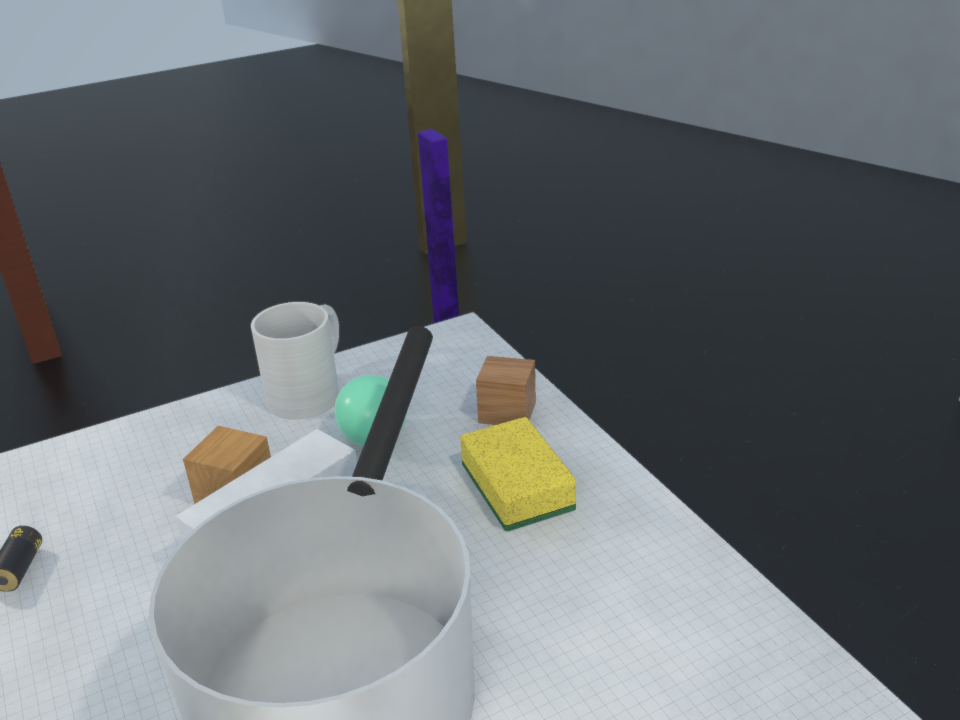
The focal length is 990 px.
Query: Please compute the straight-line distance between the spot at pixel (566, 493) and the block near (505, 390). [centimeters]
Result: I'd say 13.8 cm.
Query: How far apart are the pot near (323, 595) and the battery near (17, 556) in real space, point to point? [centimeters]
Result: I get 25.1 cm.
Query: Which is nearer to the camera, would you say: the pot near (323, 595) or the block near (505, 390)?
Result: The pot.
Query: How distant is the spot at pixel (444, 658) from the sponge near (518, 473)? [centimeters]
Result: ~26.2 cm
